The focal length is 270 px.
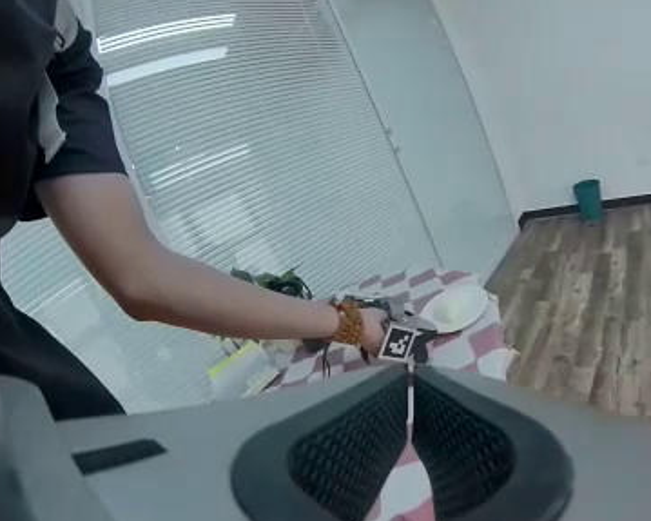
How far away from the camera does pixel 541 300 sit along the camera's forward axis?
1.23 meters

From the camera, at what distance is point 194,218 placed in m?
0.92

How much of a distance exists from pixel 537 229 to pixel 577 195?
1.492 ft

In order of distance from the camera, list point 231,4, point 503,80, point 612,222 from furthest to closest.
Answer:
1. point 503,80
2. point 612,222
3. point 231,4

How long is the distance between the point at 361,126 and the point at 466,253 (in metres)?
1.03

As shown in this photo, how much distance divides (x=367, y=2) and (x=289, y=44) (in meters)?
0.71

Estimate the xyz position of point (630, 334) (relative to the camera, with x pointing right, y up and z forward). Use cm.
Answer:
(125.7, -37.8, 69.6)

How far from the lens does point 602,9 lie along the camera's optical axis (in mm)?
734

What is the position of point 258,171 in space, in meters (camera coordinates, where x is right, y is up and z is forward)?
(-0.257, 0.320, 1.019)

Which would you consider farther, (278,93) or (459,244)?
(459,244)

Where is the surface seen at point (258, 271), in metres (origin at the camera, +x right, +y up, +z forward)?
(-0.239, -0.039, 1.018)

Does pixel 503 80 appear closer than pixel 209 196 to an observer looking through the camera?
No

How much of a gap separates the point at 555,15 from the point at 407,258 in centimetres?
204.7

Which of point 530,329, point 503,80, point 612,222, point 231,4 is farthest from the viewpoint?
point 503,80

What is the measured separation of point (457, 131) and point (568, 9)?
126.0 centimetres

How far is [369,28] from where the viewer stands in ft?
4.08

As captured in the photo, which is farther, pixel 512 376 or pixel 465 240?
pixel 465 240

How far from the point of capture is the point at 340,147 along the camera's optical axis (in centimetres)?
117.5

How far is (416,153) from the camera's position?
1390 millimetres

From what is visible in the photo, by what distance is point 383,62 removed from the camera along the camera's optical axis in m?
1.29

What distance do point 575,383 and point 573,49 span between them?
7.045 ft

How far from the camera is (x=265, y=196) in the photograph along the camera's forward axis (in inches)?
40.63

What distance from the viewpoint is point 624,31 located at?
2.298ft
